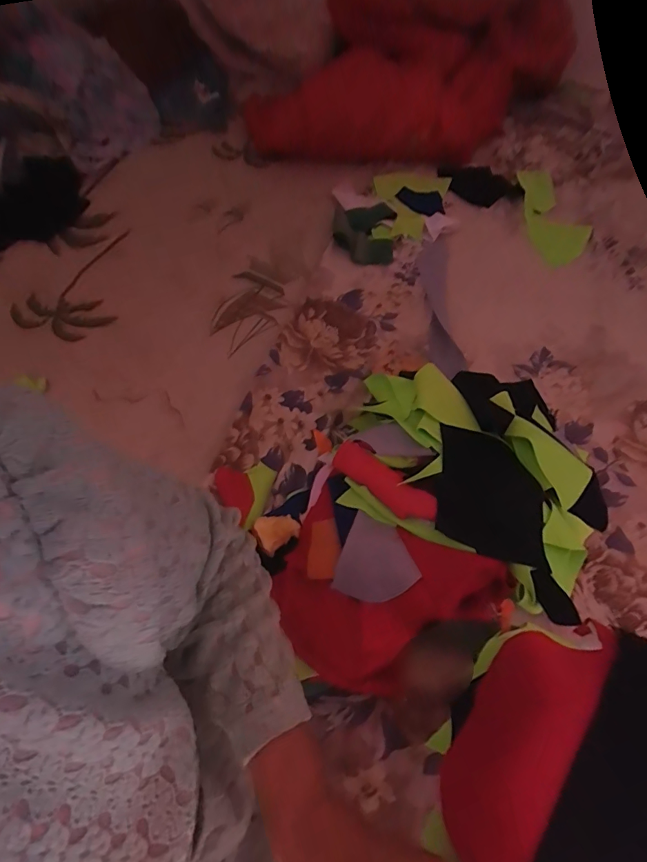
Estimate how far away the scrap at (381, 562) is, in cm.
51.2
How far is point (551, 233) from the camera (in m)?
0.88
